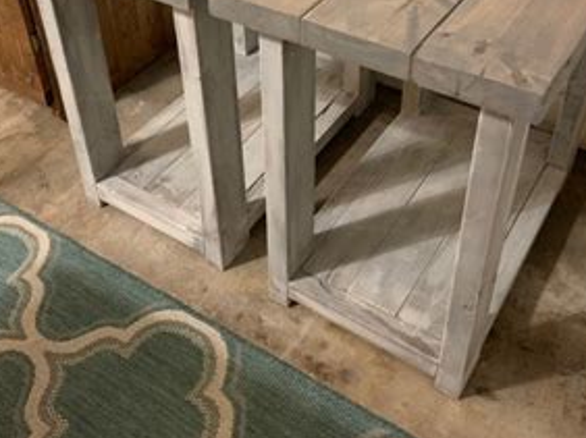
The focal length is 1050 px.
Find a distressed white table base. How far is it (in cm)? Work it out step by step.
Location: (410, 214)
Opposite edges: (269, 214), (547, 210)
Span in pixels = √((547 - 269)² + (214 - 210)²) = 278 px
True span ≈ 42.9 cm
Distance = focal length · true span / span in pixels = 1050 · 42.9 / 278 = 162.0 cm
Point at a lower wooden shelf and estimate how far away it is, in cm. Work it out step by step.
Location: (412, 233)
Opposite edges: (333, 320), (533, 131)
Span in pixels = √((533 - 333)² + (320 - 131)²) = 275 px
True span ≈ 44.2 cm
Distance = focal length · true span / span in pixels = 1050 · 44.2 / 275 = 168.8 cm
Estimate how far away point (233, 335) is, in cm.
163.8
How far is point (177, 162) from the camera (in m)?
1.89
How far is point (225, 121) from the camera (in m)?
1.60
